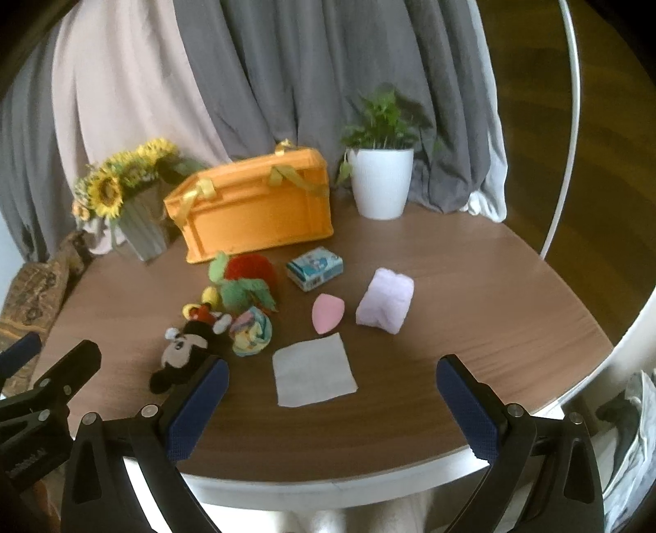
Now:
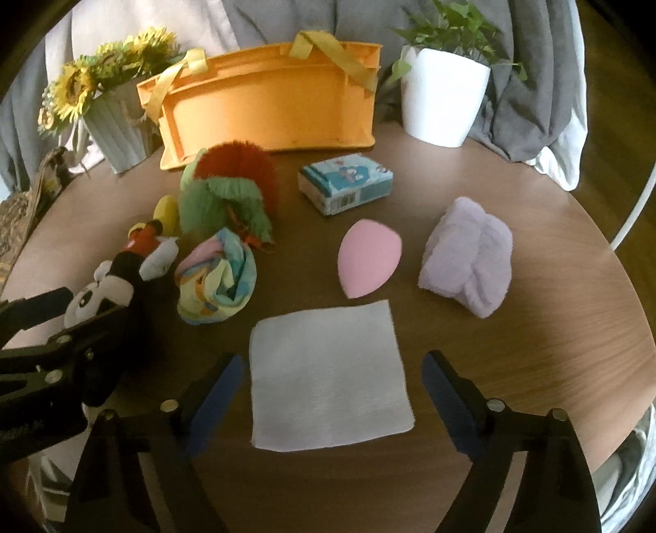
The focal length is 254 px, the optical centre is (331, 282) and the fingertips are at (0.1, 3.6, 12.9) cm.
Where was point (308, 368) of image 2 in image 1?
[302, 368]
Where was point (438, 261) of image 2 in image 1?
[363, 309]
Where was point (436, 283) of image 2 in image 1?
[364, 320]
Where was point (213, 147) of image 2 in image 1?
[233, 257]
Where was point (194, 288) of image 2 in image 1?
[244, 335]
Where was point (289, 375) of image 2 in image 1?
[293, 372]
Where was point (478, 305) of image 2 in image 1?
[389, 328]
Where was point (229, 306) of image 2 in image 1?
[262, 342]
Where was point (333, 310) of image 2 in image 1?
[312, 341]
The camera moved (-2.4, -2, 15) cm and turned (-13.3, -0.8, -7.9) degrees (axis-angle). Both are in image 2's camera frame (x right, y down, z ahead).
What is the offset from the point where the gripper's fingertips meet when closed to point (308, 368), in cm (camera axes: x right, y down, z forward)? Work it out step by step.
Same point in image 1: (302, 368)
Lens distortion: small
With the camera's turn undone = (302, 368) rotated by (13.3, 0.8, 7.9) degrees = (300, 302)
Disparity in y = 302 - 368 = -66 px
Pixels from centre = 302 - 282 = 20 px
Depth = (focal length * move down - pixels from centre * move ahead) / disparity = (254 * (-2) - 20 * 15) / (-66) = (-508 - 300) / (-66) = -808 / (-66) = 12.2 cm
Right of the camera ≈ -1.2 cm
Down from the camera ≈ 4.4 cm
Offset = (right, down, depth) - fingertips = (-1.2, 4.4, 12.2) - (0.1, 3.6, 12.9) = (-1.3, 0.8, -0.7) cm
If I closed now, would that point be between the fingertips? yes
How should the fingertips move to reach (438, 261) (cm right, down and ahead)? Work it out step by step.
Same point in image 1: (363, 309)
Lens distortion: too large to triangulate
Estimated depth ≈ 14.2 cm
Right of the camera ≈ 6.4 cm
Down from the camera ≈ -1.2 cm
Offset = (right, down, depth) - fingertips = (6.4, -1.2, 14.2) - (0.1, 3.6, 12.9) = (6.3, -4.8, 1.3) cm
If I closed now, would that point be between the fingertips? no
